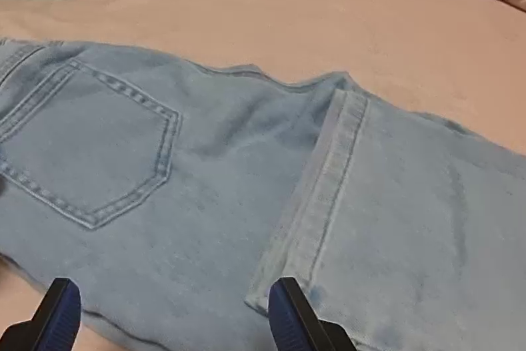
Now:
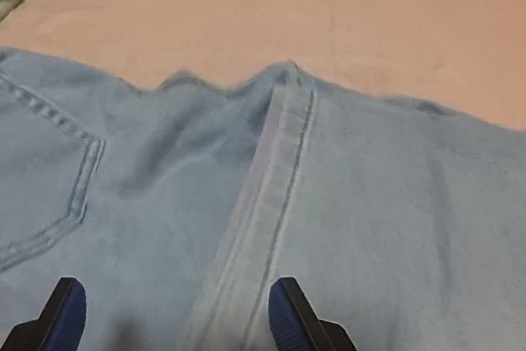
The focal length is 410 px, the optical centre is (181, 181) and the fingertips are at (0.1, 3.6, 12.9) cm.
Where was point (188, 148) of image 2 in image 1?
[257, 128]
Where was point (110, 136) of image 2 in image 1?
[187, 112]
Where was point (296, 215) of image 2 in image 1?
[348, 192]
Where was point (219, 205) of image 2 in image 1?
[283, 177]
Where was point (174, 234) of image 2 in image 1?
[246, 195]
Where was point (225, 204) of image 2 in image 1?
[289, 177]
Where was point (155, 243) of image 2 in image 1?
[231, 200]
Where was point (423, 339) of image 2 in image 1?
[440, 306]
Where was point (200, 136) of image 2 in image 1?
[267, 119]
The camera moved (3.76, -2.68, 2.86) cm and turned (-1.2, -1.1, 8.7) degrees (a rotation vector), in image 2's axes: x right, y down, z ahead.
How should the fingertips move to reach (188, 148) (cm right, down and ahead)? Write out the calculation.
In image 1: (257, 128)
Lens distortion: small
Without the rotation = (257, 128) rotated by (1.2, 1.1, -8.7) degrees = (256, 107)
Disparity in x = 256 - 188 = 68 px
Pixels from centre = 256 - 181 = 75 px
Depth = (focal length * move right - pixels from centre * move ahead) / disparity = (410 * 3.76 - 75 * 2.86) / 68 = (1541.6 - 214.5) / 68 = 1327.1 / 68 = 19.5 cm
Right of the camera = (x - centre x) * depth / focal length = (188 - 181) * 19.5 / 410 = 0.3 cm
Down from the camera = (y - centre y) * depth / focal length = (148 - 181) * 19.5 / 410 = -1.6 cm
Offset = (right, down, depth) - fingertips = (0.3, -1.6, 19.5) - (0.1, 3.6, 12.9) = (0.2, -5.2, 6.6) cm
Between the fingers? no
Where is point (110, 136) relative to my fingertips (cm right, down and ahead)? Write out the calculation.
In image 1: (187, 112)
Lens distortion: small
Without the rotation = (187, 112) rotated by (1.2, 1.1, -8.7) degrees = (184, 102)
Disparity in x = 184 - 110 = 74 px
Pixels from centre = 184 - 181 = 3 px
Depth = (focal length * move right - pixels from centre * move ahead) / disparity = (410 * 3.76 - 3 * 2.86) / 74 = (1541.6 - 8.58) / 74 = 1533.02 / 74 = 20.7 cm
Right of the camera = (x - centre x) * depth / focal length = (110 - 181) * 20.7 / 410 = -3.6 cm
Down from the camera = (y - centre y) * depth / focal length = (136 - 181) * 20.7 / 410 = -2.3 cm
Offset = (right, down, depth) - fingertips = (-3.6, -2.3, 20.7) - (0.1, 3.6, 12.9) = (-3.7, -5.9, 7.8) cm
Between the fingers? no
